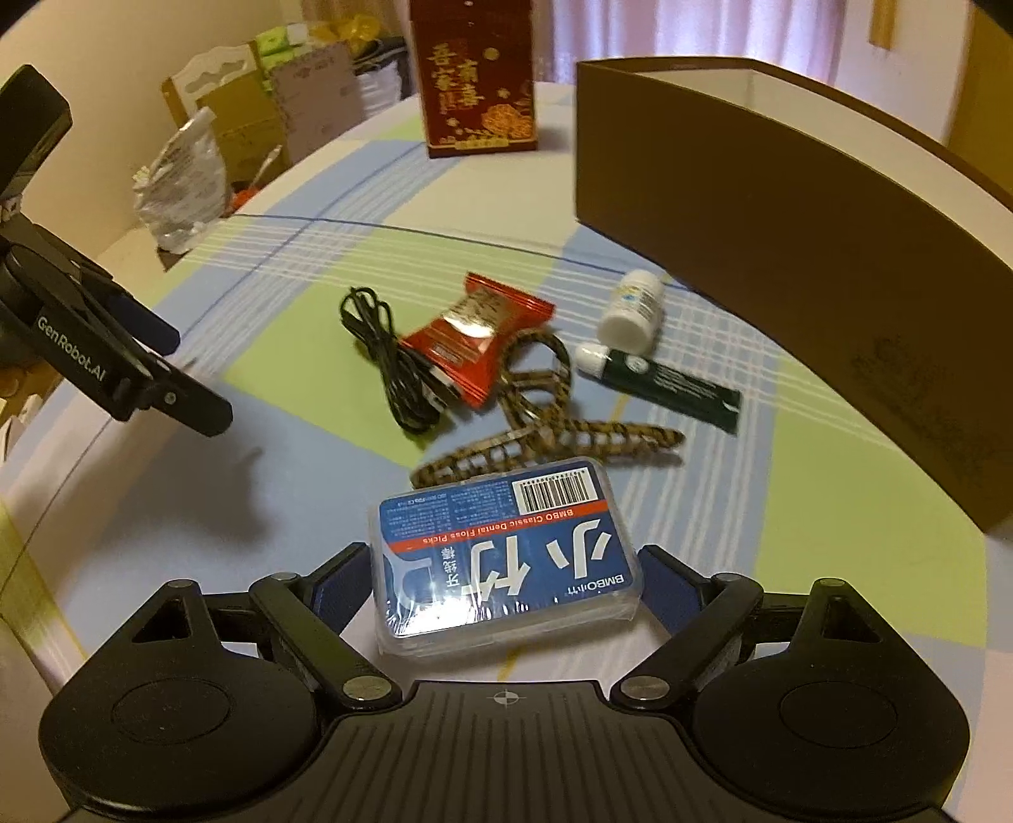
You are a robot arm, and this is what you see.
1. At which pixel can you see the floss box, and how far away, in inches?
<499, 551>, 5.1 inches
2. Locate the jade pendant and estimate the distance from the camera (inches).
I can't spot any jade pendant.
